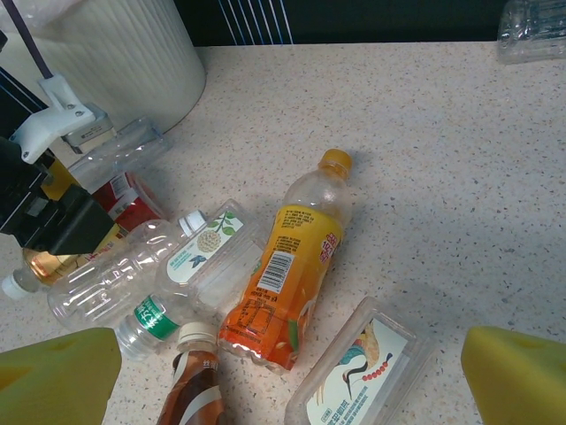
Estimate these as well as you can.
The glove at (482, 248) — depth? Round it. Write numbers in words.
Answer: not visible
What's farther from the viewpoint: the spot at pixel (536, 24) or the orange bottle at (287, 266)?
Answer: the spot at pixel (536, 24)
